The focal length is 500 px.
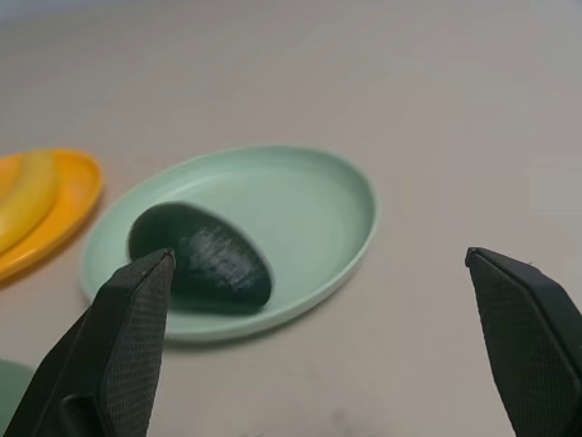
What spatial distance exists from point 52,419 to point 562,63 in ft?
1.581

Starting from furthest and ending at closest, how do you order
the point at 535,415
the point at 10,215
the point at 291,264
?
the point at 10,215, the point at 291,264, the point at 535,415

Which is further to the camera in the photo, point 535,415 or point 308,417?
point 308,417

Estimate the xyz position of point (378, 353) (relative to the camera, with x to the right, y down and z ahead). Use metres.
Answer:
(0.040, 0.062, 0.229)

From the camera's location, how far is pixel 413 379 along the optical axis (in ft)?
0.708

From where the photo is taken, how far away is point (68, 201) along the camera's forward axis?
381mm

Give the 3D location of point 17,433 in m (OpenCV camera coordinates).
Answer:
(-0.040, 0.031, 0.070)

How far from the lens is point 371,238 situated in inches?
10.56

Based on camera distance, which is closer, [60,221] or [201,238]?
[201,238]

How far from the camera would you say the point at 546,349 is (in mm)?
88

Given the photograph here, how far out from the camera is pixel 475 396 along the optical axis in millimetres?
205

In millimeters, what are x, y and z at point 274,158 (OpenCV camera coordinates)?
(-12, -43, 361)

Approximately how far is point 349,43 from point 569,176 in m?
0.319

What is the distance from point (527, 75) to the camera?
0.428 metres

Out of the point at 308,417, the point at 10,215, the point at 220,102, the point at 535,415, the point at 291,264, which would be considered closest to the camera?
the point at 535,415

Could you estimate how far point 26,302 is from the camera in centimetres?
30.8

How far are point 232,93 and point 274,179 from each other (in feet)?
0.611

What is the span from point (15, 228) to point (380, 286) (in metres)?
0.255

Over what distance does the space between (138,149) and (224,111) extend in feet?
0.291

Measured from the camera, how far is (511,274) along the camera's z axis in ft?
0.346

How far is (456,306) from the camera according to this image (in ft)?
0.801

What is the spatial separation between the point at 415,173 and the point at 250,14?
0.478 meters

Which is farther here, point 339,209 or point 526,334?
point 339,209
